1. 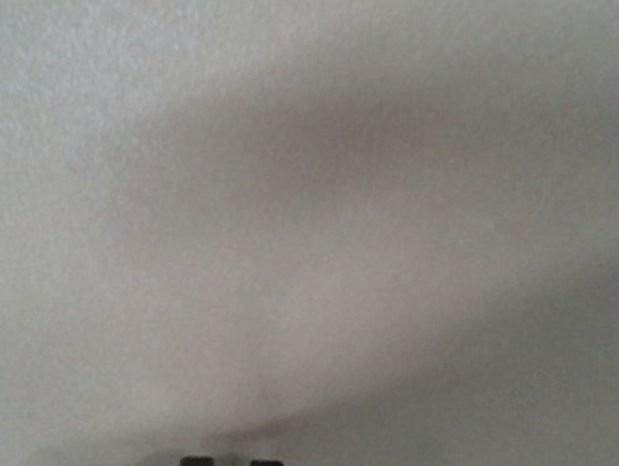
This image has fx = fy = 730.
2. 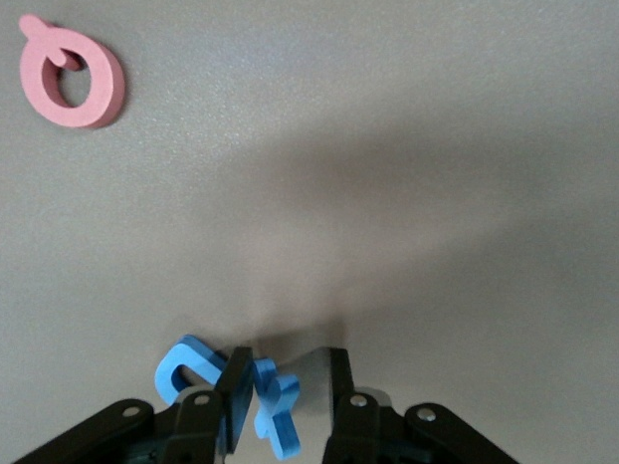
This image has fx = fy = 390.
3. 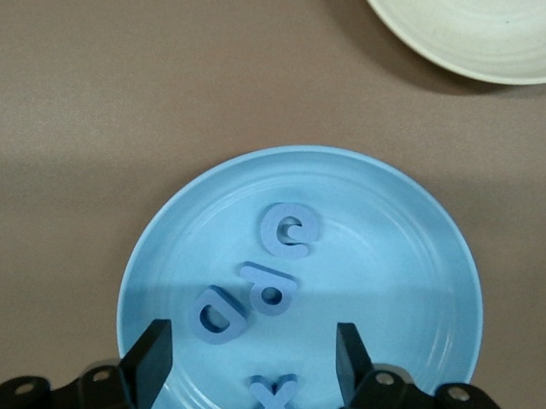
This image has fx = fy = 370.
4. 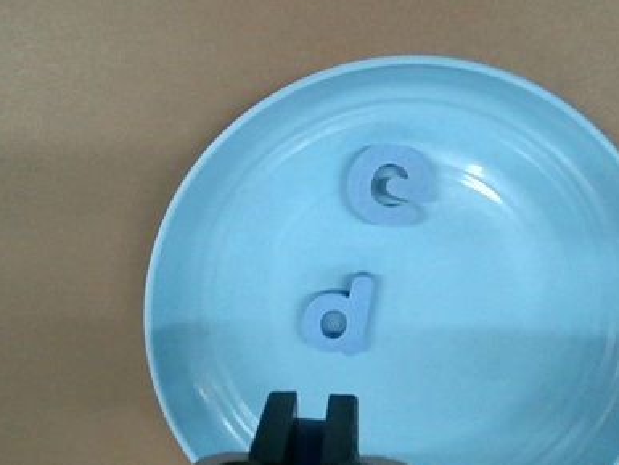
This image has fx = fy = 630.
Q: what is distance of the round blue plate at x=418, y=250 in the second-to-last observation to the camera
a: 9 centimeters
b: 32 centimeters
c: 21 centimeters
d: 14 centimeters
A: c
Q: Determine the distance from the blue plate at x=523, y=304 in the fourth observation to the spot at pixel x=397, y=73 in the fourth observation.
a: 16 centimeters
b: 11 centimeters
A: b
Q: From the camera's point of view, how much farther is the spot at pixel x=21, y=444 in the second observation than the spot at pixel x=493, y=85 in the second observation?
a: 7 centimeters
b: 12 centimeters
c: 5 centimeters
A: c
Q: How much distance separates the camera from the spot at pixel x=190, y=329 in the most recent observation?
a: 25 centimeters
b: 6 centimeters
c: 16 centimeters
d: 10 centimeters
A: a
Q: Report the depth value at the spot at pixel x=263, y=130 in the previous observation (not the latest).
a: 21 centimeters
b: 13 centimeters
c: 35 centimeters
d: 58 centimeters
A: a
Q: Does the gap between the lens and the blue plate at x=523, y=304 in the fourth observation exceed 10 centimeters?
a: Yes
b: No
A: a
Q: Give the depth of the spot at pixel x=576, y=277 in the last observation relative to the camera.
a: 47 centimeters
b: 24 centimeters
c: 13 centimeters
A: b
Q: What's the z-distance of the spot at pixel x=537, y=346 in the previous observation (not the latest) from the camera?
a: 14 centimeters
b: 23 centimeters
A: b
